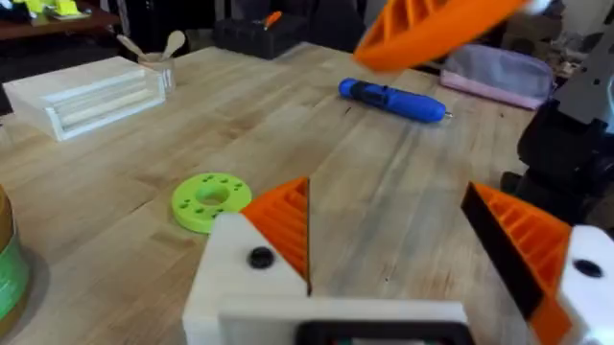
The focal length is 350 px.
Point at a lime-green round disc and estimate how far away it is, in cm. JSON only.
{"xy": [212, 193], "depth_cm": 41.6}
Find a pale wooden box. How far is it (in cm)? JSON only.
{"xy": [71, 100], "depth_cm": 50.3}
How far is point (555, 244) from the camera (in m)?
0.127
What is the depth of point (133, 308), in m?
0.302
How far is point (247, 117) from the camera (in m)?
0.604
